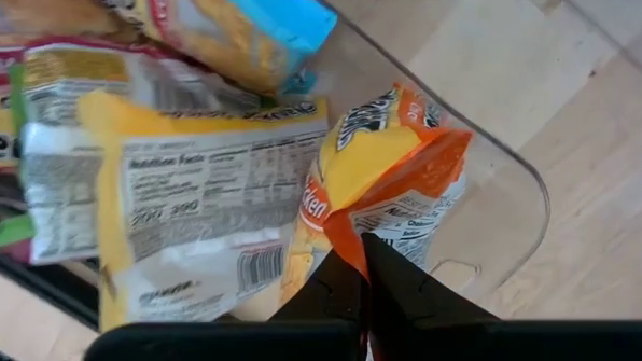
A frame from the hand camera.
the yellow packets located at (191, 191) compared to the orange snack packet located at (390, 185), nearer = The orange snack packet
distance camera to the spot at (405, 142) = 9 cm
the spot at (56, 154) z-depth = 13 cm
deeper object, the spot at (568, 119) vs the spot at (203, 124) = The spot at (568, 119)
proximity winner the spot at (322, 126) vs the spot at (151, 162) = The spot at (151, 162)
